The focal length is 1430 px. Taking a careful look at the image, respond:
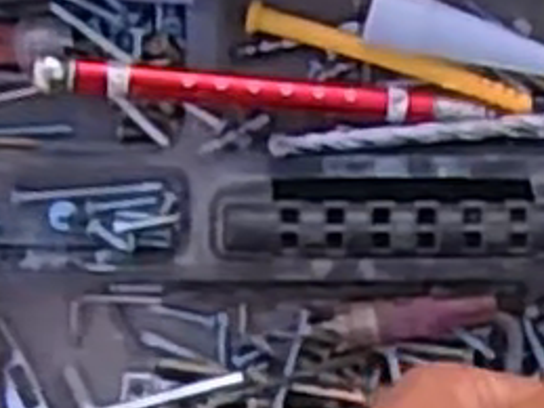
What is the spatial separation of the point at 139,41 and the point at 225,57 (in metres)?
0.03

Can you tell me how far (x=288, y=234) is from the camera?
0.44 meters

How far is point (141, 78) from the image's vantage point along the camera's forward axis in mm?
451

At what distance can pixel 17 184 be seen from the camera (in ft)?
1.57

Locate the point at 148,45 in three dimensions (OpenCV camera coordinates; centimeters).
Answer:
(-4.1, -5.2, 47.0)

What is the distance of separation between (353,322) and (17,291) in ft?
0.38

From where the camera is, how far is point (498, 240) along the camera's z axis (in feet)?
1.44

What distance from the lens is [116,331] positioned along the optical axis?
49.4 cm

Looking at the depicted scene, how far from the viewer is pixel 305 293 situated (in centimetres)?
48.7

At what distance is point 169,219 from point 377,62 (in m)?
0.09

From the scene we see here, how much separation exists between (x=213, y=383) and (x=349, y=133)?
0.310ft

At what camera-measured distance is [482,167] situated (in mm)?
466

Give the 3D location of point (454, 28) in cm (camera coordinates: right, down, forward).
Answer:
(5.8, -5.5, 45.2)

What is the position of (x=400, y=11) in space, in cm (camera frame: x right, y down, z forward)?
(4.0, -6.0, 44.9)

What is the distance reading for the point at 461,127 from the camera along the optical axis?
1.508 ft

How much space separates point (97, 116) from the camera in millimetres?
485

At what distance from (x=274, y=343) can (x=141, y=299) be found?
0.157 feet
